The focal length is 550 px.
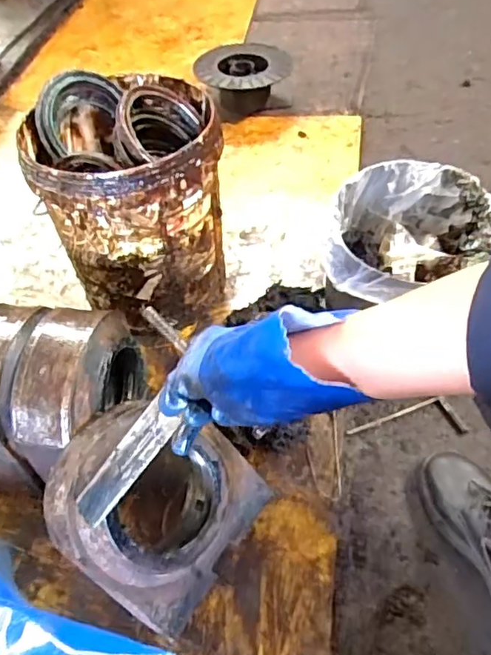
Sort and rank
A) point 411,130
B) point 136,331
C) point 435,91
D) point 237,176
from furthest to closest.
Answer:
point 435,91 → point 411,130 → point 237,176 → point 136,331

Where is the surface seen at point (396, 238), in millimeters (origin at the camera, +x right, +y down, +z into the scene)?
(274, -160, 1022)

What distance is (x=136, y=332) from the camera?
1017mm

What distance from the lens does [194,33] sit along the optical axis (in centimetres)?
204.0

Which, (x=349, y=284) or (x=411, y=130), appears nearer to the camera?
(x=349, y=284)

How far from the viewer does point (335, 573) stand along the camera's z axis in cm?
72.6

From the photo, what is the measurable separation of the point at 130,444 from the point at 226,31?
193.8cm

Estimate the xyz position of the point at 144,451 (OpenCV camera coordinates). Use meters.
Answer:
(-0.099, 0.122, 0.536)

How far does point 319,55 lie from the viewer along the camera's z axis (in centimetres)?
187.0

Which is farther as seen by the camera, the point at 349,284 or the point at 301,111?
the point at 301,111

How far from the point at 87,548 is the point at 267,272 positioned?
2.263 feet

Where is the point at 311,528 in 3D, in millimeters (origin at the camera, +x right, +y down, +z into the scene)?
(93, 285, 766)

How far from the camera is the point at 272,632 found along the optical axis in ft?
2.23

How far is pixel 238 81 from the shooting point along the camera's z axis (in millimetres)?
1495

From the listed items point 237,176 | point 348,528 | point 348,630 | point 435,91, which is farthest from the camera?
point 435,91

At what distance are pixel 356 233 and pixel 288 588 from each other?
0.65 meters

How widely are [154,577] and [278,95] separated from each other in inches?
54.13

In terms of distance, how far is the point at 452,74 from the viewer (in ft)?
5.75

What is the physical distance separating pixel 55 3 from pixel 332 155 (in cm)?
146.9

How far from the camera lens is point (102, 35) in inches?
80.32

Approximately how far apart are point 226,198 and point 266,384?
3.010 feet

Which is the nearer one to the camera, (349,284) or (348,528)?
(348,528)

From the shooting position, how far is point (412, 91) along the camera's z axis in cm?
168.3
